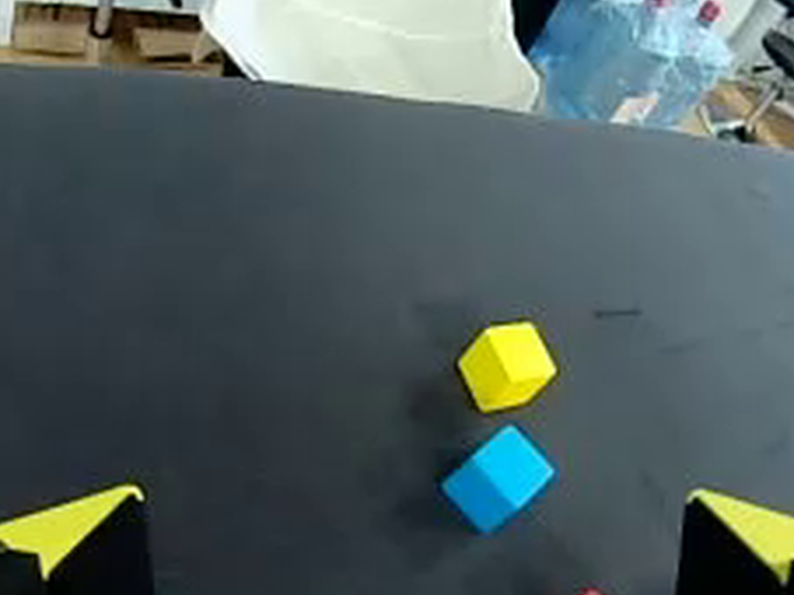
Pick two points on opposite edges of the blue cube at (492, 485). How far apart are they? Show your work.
True size ≈ 4.2 cm
Endpoints: (461, 512), (536, 448)
Size in the image = √((536 − 461)² + (512 − 448)²) = 99 px
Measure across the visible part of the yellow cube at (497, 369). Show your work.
True size ≈ 4.0 cm
Endpoints: (467, 384), (542, 347)
Size in the image = √((542 − 467)² + (384 − 347)²) = 84 px
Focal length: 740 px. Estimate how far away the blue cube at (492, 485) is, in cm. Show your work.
Depth = focal length × true size / size in the image = 740 × 4.2 / 99 = 31.4 cm
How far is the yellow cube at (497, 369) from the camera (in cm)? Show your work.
Depth = focal length × true size / size in the image = 740 × 4.0 / 84 = 35.2 cm
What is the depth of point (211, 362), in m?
0.31
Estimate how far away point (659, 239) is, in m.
0.52
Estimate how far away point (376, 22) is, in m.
1.31
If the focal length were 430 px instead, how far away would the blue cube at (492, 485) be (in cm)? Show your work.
Depth = focal length × true size / size in the image = 430 × 4.2 / 99 = 18.2 cm
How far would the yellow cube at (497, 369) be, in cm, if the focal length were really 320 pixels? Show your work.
Depth = focal length × true size / size in the image = 320 × 4.0 / 84 = 15.2 cm
